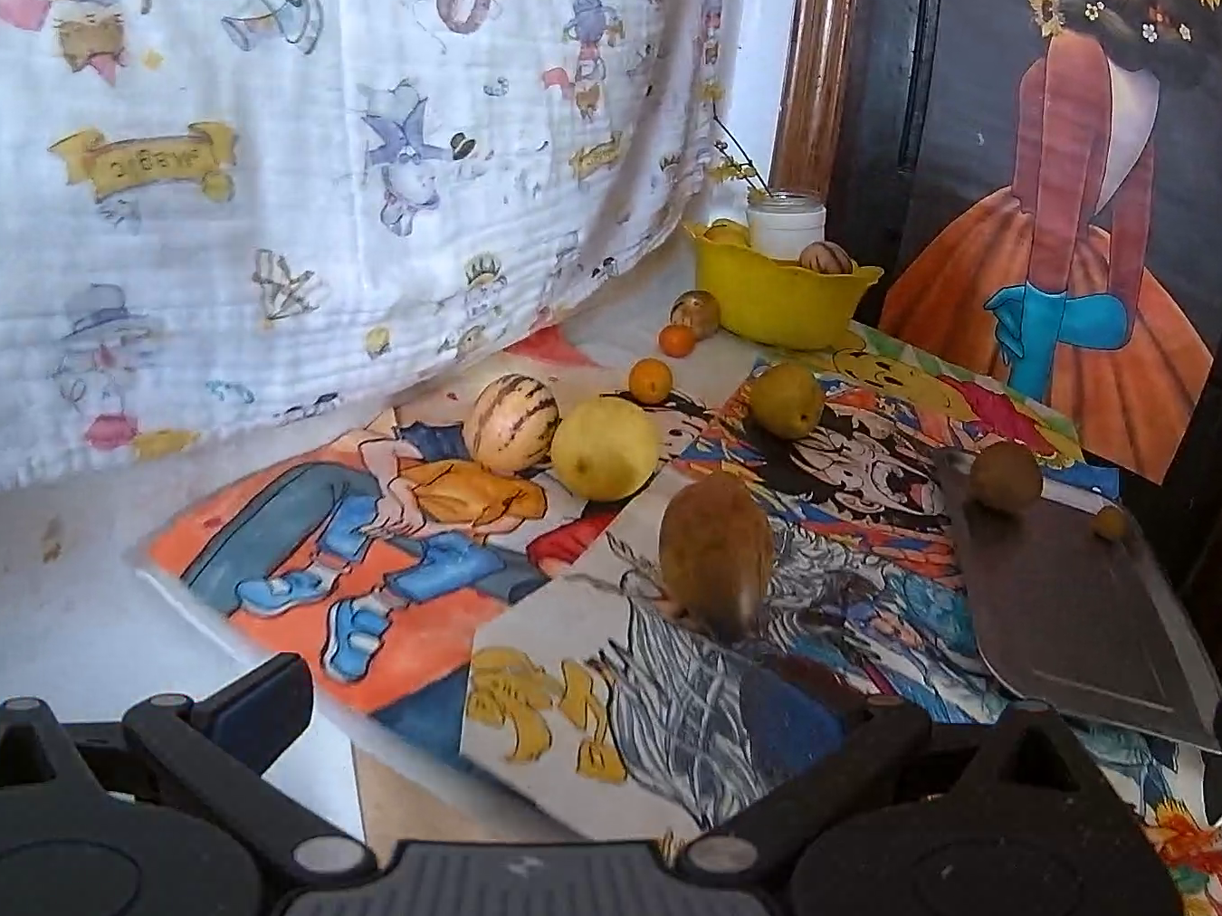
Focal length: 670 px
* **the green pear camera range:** 43.5 cm
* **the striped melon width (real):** 4.4 cm
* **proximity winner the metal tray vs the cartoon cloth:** The cartoon cloth
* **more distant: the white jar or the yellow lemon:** The white jar
